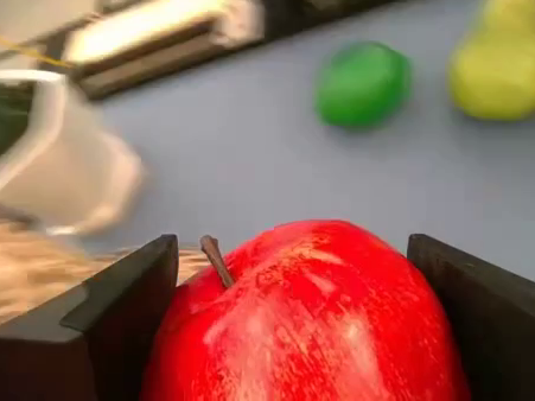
spatial distance the pear @ column 507, row 68 to the green lime @ column 364, row 81 ... 9.9cm.
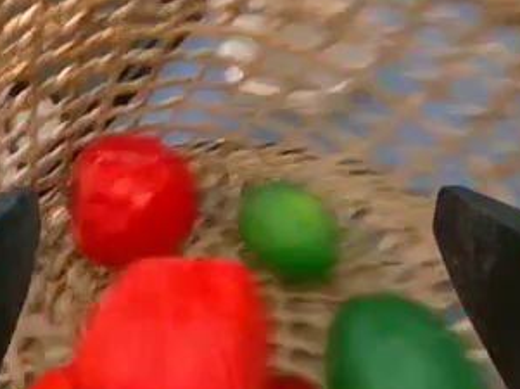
spatial distance the red fruit @ column 135, row 191 to the green lime @ column 289, row 229 ... 8.7cm.
